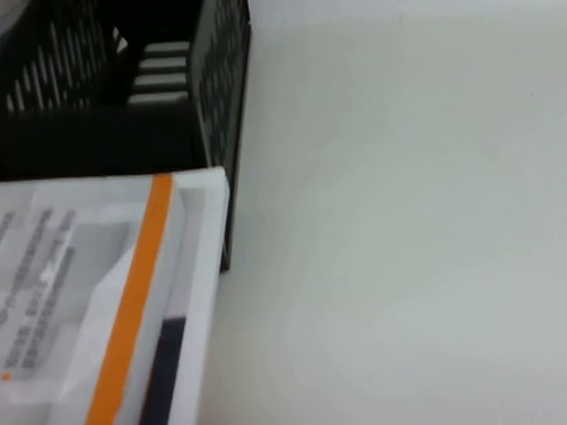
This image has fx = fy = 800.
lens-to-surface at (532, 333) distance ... 13 inches.
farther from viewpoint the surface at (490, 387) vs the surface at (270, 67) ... The surface at (270, 67).
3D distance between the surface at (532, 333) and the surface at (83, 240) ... 7 inches.
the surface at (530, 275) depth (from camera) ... 14 inches.
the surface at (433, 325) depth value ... 14 inches.
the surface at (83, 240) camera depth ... 12 inches.
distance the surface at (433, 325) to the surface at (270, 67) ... 10 inches.
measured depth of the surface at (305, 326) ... 14 inches.
